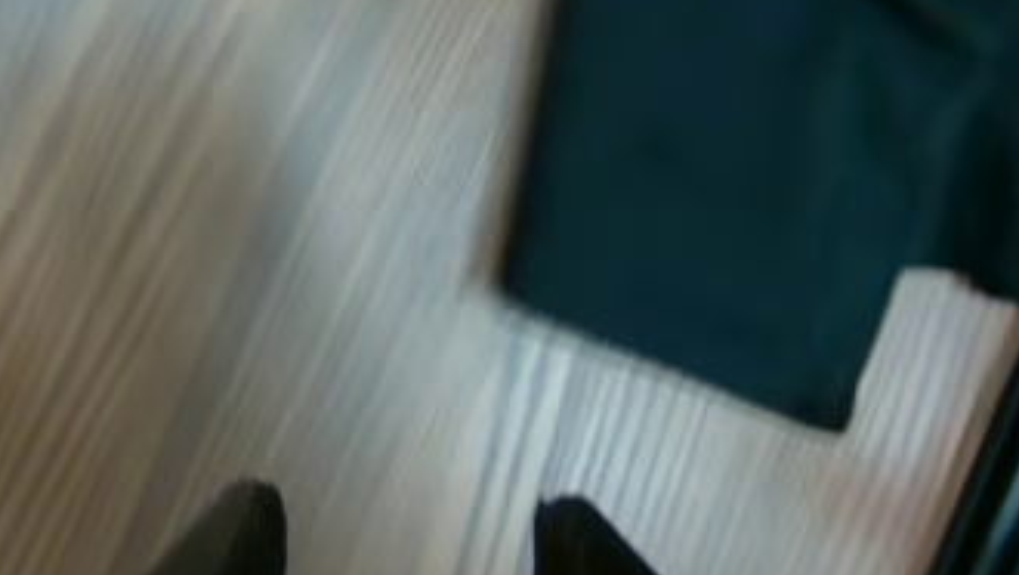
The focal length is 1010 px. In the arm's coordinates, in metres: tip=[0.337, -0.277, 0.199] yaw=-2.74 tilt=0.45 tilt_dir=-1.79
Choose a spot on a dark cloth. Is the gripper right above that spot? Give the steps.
Dark cloth: at (866, 78)
Where the gripper would land: (216, 223)
Error right in the picture ≈ 0.223 m
Error up in the picture ≈ 0.046 m
Picture right, in the arm's axes = (cos(yaw), sin(yaw)) = (cos(-2.74), sin(-2.74)) = (-0.920, -0.391)
Picture up, in the arm's axes = (-sin(yaw), cos(yaw)) = (0.391, -0.920)
Move = error right · picture right + error up · picture up = 0.223 · (-0.920, -0.391) + 0.046 · (0.391, -0.920) = (-0.187, -0.130) m
Goal = tip + move = (0.337, -0.277) + (-0.187, -0.130) = (0.150, -0.407) m
Length of the move = √((-0.187)² + (-0.130)²) = 0.228 m
Lined up (within 0.02 m)? 0.228 ≥ 0.02, so no
